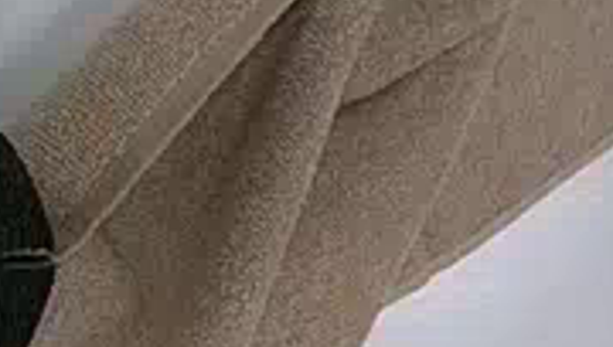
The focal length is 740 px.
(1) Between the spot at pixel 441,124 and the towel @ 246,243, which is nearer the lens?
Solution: The towel @ 246,243.
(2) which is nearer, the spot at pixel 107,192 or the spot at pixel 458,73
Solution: The spot at pixel 107,192.
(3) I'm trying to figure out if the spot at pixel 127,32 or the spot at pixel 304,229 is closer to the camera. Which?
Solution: The spot at pixel 127,32.
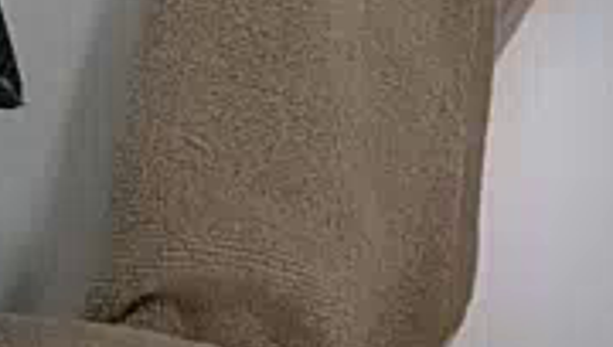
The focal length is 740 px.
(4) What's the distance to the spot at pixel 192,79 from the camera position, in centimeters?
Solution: 23.9cm.
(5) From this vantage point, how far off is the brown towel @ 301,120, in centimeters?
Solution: 25.2cm.
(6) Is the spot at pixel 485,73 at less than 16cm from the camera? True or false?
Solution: False.
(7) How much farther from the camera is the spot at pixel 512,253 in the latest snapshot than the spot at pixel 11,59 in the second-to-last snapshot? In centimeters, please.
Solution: 9.9cm.
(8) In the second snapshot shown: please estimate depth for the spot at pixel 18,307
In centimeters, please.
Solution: 21.7cm.
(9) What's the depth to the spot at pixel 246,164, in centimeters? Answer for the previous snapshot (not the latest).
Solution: 23.2cm.
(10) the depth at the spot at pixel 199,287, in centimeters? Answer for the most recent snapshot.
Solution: 22.3cm.
